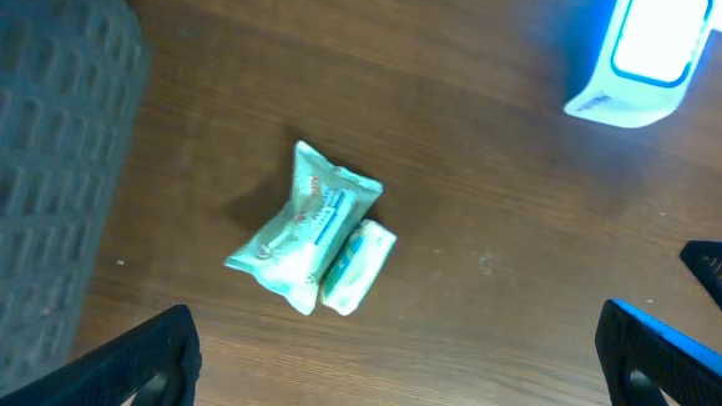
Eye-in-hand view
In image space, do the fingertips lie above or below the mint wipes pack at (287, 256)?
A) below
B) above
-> A
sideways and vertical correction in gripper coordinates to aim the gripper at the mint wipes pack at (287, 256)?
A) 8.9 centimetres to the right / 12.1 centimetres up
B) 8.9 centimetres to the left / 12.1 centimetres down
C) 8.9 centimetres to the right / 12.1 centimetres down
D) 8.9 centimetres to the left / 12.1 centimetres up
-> B
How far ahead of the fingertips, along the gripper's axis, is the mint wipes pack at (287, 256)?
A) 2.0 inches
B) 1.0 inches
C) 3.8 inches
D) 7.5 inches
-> D
